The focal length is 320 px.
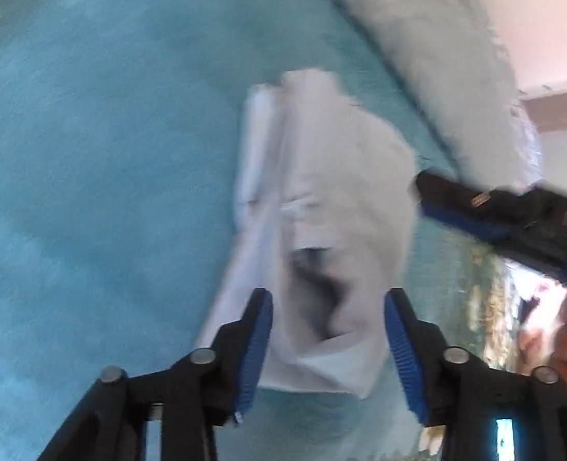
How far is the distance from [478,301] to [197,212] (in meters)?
0.619

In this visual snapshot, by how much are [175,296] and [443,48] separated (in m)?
0.539

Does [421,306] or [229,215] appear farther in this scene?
[421,306]

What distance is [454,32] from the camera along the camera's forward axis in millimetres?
486

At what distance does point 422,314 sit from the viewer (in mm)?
421

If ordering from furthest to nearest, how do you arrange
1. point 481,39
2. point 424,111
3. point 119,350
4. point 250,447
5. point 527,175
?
point 527,175
point 481,39
point 424,111
point 250,447
point 119,350

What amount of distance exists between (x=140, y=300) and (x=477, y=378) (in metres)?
0.190

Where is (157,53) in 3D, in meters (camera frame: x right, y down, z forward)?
(-0.100, -0.131, 0.200)

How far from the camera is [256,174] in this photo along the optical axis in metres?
0.233

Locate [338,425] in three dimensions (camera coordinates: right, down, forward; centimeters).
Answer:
(5.1, 20.6, 28.4)

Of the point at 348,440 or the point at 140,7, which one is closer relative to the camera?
the point at 140,7

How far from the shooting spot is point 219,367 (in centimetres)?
8.1

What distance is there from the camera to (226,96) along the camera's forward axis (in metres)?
0.239

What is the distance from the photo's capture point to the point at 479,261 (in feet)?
1.926

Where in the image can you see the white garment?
(322, 212)

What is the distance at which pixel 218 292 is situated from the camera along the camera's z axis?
22.7 cm

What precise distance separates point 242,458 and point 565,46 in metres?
2.011

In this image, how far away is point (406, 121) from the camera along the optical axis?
1.359ft
